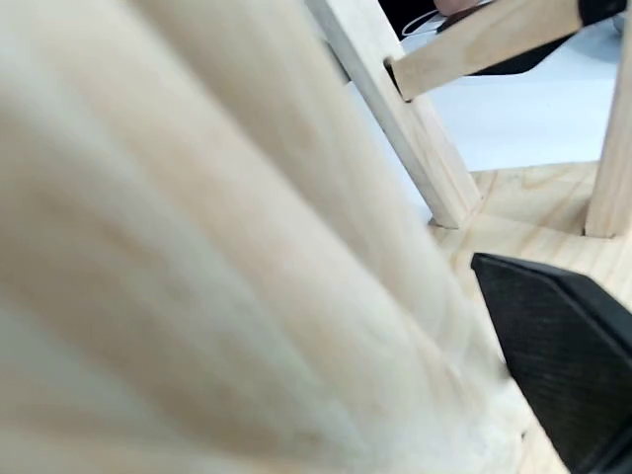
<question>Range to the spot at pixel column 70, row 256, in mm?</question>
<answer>About 52 mm</answer>
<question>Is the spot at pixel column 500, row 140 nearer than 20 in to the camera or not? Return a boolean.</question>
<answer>True</answer>
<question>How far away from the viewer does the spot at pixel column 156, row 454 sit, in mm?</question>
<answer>About 66 mm</answer>
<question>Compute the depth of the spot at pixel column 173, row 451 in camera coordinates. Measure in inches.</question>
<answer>About 3 in</answer>
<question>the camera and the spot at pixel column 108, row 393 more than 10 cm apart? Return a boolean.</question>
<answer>False</answer>
